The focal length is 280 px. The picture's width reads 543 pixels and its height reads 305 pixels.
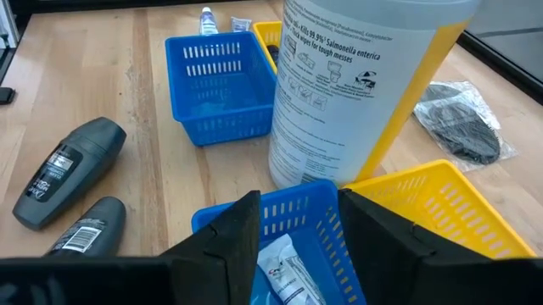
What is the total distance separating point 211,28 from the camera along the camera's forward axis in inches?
17.64

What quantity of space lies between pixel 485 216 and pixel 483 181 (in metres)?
0.11

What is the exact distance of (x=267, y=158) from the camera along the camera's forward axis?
303 millimetres

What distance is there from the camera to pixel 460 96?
370 mm

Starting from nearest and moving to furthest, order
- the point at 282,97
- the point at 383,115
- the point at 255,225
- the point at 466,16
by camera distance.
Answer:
the point at 255,225 → the point at 466,16 → the point at 383,115 → the point at 282,97

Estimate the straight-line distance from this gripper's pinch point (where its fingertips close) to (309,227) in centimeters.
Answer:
15.1

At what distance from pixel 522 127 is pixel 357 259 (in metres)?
0.42

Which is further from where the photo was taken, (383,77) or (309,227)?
(309,227)

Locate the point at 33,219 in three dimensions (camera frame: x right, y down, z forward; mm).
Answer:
(-197, 54, 224)

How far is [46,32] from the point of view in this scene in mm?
429

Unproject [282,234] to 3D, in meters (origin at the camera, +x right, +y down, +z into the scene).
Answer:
(0.008, 0.071, 0.246)

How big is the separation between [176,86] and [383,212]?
0.26m

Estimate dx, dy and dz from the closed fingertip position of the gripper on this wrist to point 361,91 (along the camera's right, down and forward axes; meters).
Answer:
(0.039, -0.054, 0.045)

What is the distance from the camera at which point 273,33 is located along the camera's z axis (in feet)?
1.29

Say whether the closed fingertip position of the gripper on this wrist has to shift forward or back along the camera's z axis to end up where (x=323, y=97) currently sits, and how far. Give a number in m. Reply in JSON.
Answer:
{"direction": "forward", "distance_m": 0.058}

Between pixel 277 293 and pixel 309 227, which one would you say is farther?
pixel 309 227

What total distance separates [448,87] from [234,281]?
1.436 ft

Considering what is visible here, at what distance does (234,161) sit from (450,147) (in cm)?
25.6

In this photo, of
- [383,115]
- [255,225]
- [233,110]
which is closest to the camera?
[255,225]

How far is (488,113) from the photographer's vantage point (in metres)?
0.38

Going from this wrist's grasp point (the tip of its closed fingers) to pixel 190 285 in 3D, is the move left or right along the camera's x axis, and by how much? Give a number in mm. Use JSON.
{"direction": "left", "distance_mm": 23}

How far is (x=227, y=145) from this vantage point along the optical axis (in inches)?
12.25

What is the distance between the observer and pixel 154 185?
271 millimetres

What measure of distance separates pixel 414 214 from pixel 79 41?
51.9cm

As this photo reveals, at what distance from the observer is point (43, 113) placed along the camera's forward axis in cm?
32.0

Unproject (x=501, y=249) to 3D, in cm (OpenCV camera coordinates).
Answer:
(17.7, 7.4, 21.2)

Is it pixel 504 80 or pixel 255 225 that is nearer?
pixel 255 225
